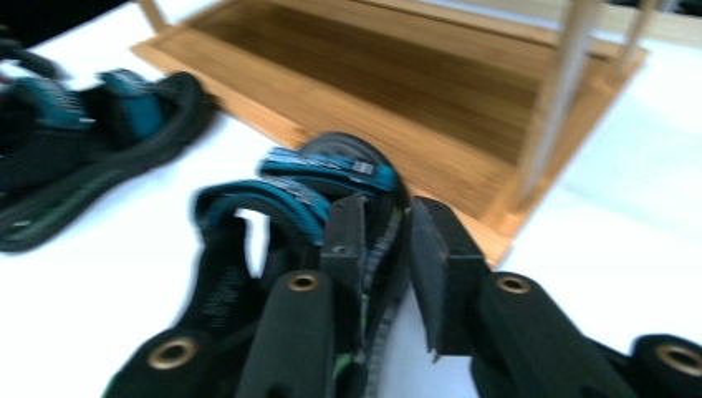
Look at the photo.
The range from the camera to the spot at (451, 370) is 0.166 m.
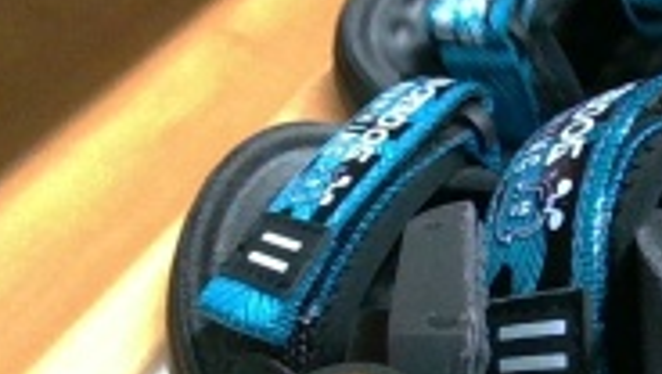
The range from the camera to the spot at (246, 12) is 0.270 m.
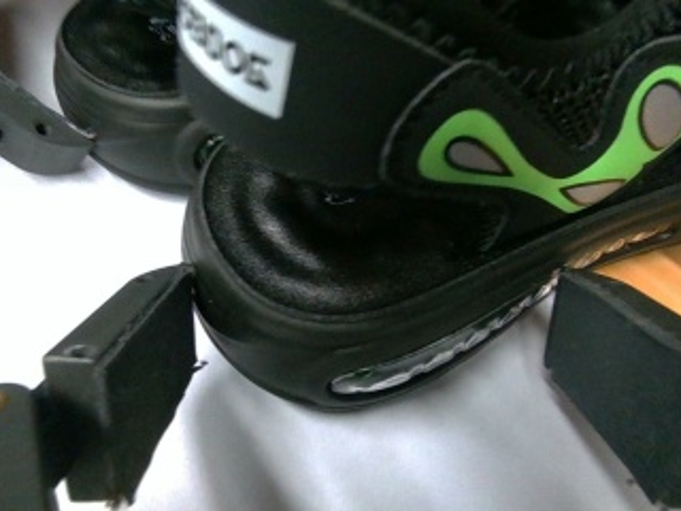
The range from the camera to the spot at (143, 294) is 0.074 m.
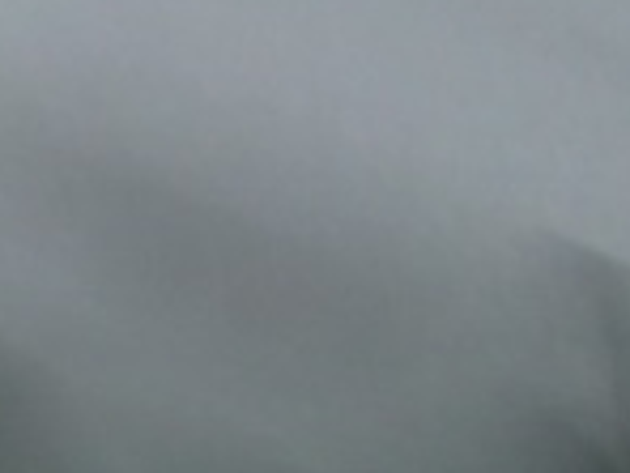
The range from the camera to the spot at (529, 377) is 0.127 m.
